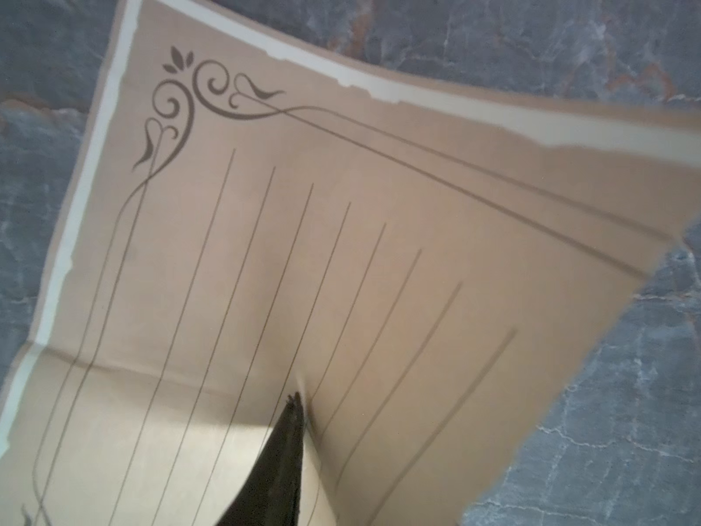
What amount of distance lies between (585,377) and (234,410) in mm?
126

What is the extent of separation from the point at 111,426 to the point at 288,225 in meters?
0.078

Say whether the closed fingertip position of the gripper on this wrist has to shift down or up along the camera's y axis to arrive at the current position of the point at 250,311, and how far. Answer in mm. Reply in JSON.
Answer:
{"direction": "up", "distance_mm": 33}

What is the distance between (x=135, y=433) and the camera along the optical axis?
8.8 centimetres

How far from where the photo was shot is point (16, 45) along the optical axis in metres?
0.066

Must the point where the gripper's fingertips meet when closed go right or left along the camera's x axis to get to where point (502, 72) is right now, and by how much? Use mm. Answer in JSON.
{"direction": "right", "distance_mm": 51}

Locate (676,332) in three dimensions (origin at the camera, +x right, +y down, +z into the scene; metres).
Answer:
(0.124, 0.025, 0.120)

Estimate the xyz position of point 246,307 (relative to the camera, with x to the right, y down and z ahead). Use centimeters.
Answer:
(-3.1, 1.2, 8.8)

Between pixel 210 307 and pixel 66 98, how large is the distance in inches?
2.46

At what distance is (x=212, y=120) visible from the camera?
0.252 ft

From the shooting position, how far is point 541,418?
0.115 meters

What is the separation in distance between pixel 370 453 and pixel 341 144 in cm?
9.0

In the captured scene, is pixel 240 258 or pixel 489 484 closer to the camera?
pixel 240 258

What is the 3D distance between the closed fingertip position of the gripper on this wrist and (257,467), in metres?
0.033

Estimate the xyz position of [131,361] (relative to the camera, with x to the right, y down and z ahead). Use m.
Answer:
(-0.065, 0.027, 0.084)

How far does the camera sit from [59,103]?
0.229 ft

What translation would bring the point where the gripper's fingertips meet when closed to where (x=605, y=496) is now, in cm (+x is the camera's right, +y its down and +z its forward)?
(10.7, 4.1, 3.1)

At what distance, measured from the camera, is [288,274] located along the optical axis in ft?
0.288

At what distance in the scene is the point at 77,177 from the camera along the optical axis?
0.073m

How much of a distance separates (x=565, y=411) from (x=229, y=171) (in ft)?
0.466

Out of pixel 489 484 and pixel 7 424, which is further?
pixel 489 484

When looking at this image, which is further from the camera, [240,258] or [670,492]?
[670,492]

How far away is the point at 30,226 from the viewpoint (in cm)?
7.3

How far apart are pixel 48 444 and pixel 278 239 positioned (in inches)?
3.48

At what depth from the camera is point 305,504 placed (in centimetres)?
10.0
